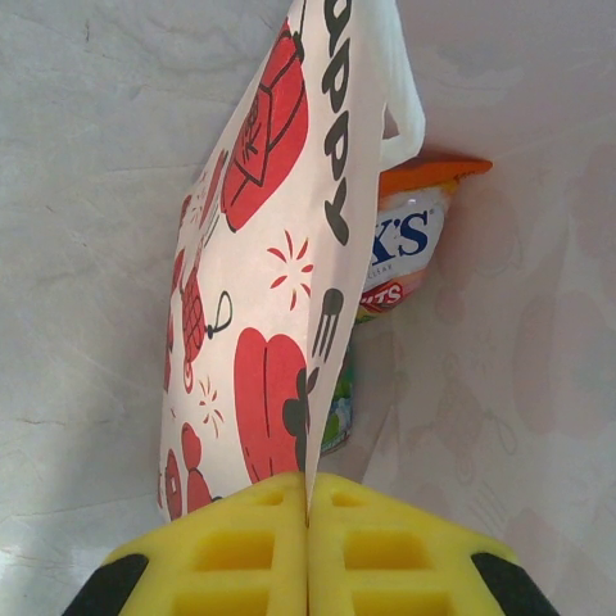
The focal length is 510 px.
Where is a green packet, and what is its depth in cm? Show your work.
Pixel: (340, 416)
Endpoints: (333, 449), (352, 363)
Size in the image = sqrt((352 - 333)**2 + (449 - 363)**2) = 88 px
Physical size ~ 5.7 cm
Depth = focal length * physical size / size in the image = 510 * 5.7 / 88 = 33.0 cm
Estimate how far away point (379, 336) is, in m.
0.311
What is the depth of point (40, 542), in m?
0.287
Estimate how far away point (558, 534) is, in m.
0.174
